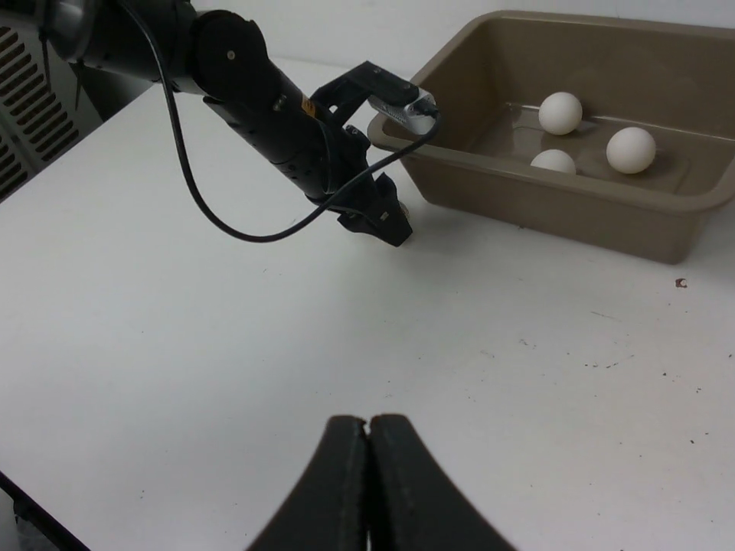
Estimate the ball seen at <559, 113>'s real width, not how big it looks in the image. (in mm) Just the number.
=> 40
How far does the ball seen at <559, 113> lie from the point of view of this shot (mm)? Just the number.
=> 657
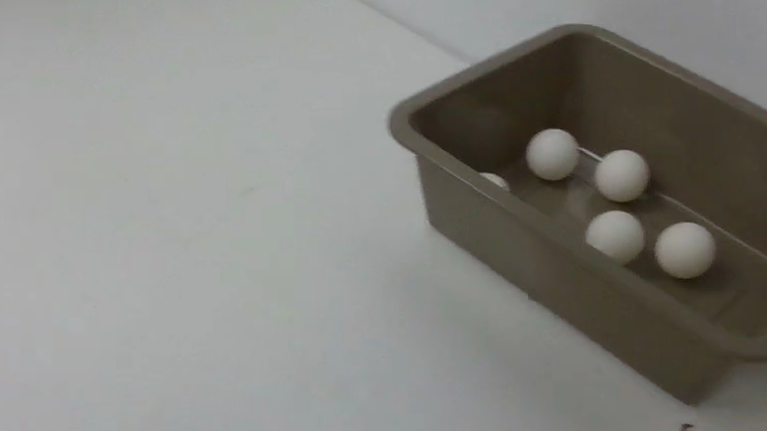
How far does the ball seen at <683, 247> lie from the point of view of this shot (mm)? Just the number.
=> 632
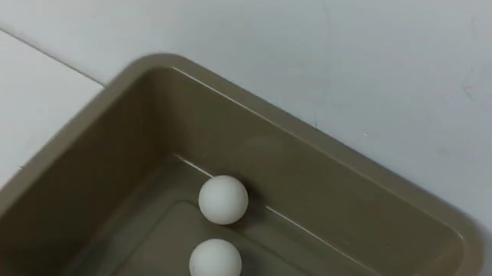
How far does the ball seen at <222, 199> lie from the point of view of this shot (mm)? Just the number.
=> 553
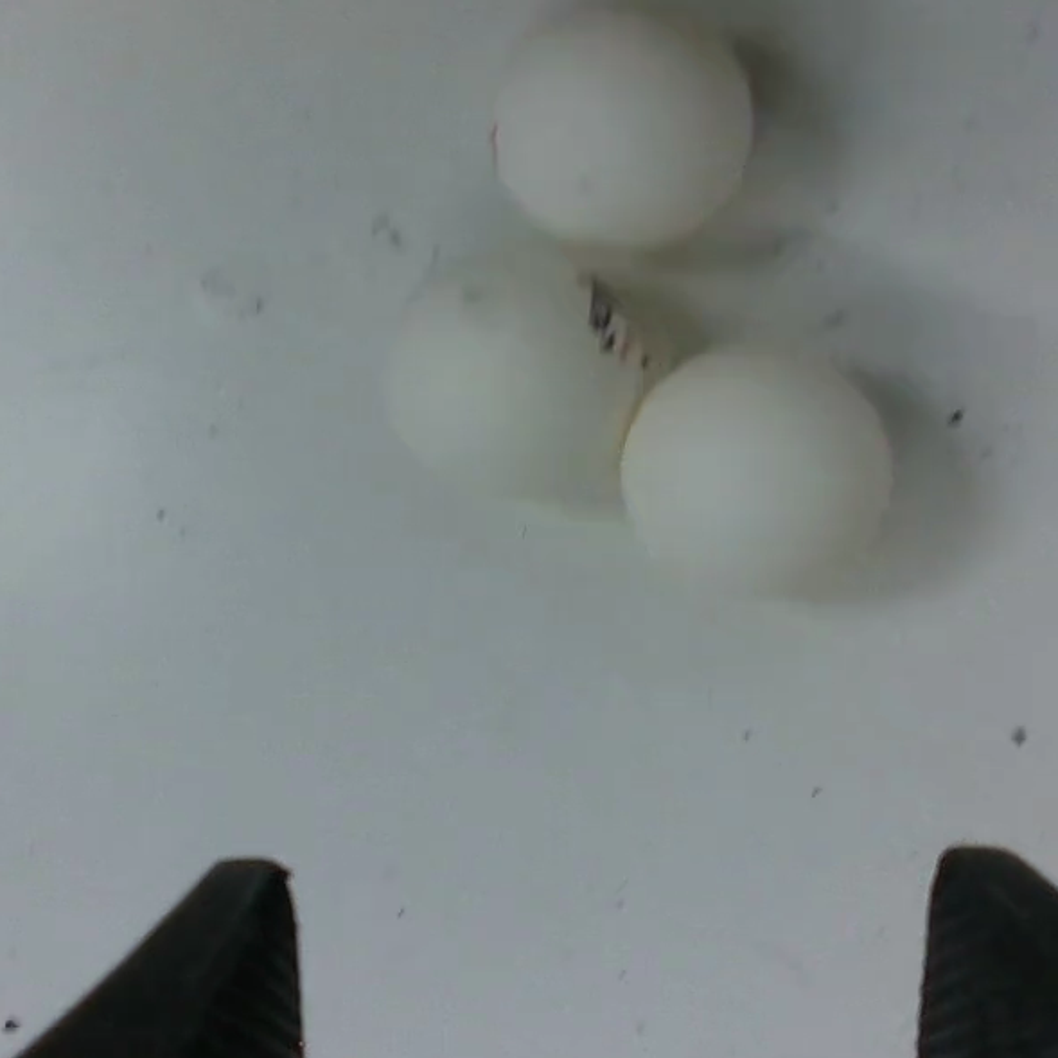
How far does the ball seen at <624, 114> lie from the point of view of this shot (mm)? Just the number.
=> 233
